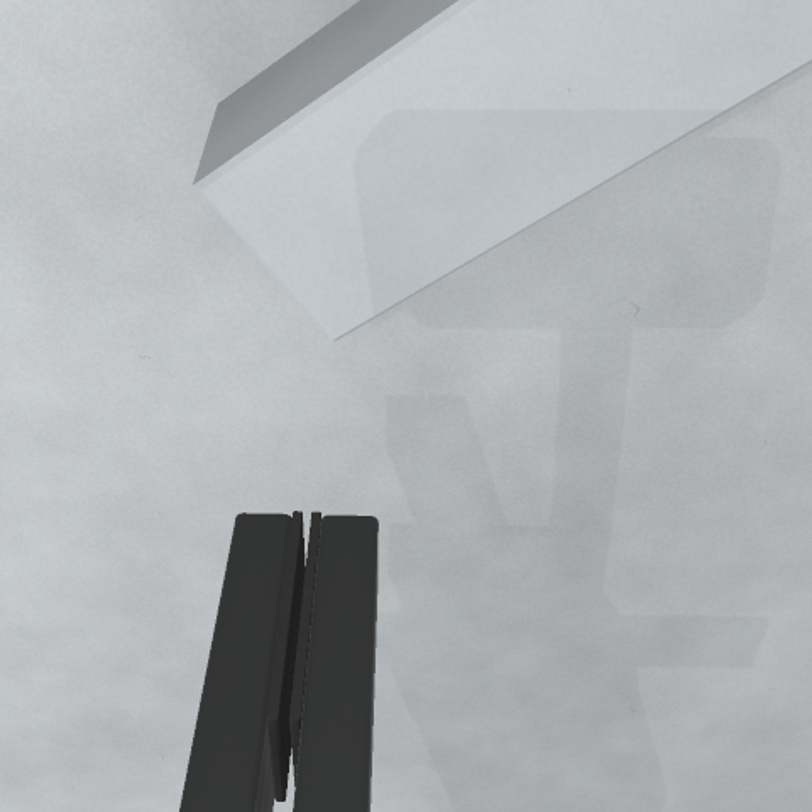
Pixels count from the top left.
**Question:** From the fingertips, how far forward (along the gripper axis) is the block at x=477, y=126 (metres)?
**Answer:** 0.061 metres or so.

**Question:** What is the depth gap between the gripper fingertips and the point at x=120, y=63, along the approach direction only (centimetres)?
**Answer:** That'd be 9.5 centimetres.

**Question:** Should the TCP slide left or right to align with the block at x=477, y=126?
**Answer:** It's right for the block at x=477, y=126.

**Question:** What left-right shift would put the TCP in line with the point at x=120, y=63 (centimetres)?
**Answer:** Just about 4.1 centimetres to the left.

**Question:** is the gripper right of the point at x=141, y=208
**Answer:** Yes.

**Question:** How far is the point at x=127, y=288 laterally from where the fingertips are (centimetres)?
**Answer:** About 4.8 centimetres to the left, I think.

